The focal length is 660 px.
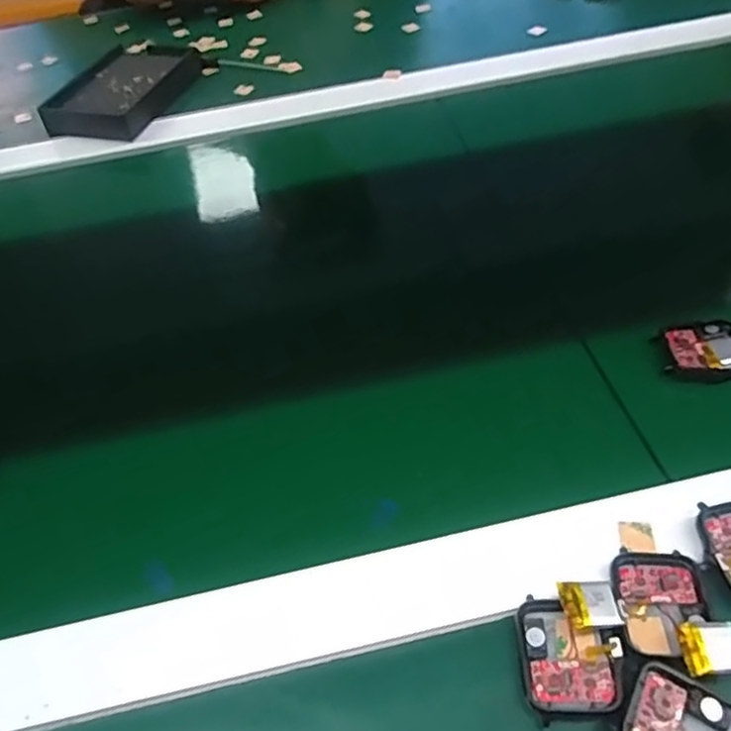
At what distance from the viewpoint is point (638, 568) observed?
0.28m

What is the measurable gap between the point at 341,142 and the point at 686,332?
0.90 meters

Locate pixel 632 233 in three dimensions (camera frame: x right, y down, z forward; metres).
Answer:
(0.504, -0.250, 1.246)

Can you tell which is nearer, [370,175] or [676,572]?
[676,572]

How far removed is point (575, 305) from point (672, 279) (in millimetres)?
156

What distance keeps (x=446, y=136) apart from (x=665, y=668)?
106.6cm

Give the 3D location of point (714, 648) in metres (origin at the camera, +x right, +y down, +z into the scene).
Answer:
(0.132, 0.107, 0.250)

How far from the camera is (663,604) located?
27.1cm

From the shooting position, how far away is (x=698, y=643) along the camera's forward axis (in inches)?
9.94

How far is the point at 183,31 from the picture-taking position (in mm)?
721

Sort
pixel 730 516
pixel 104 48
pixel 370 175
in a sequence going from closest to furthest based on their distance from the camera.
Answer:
pixel 730 516, pixel 104 48, pixel 370 175

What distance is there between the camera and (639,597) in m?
0.27

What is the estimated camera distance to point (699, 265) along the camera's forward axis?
997mm

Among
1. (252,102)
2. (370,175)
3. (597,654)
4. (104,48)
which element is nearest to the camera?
(597,654)

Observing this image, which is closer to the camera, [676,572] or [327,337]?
[676,572]

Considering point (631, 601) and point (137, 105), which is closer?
point (631, 601)

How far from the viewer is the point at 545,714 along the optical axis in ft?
0.81

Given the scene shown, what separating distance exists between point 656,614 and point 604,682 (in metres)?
0.04

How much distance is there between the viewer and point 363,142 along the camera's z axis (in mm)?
1161

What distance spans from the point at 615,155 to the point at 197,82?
0.85 m

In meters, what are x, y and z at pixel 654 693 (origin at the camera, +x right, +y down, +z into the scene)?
(0.109, 0.123, 0.248)

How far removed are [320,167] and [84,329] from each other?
18.85 inches

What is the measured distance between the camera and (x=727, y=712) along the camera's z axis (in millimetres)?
245
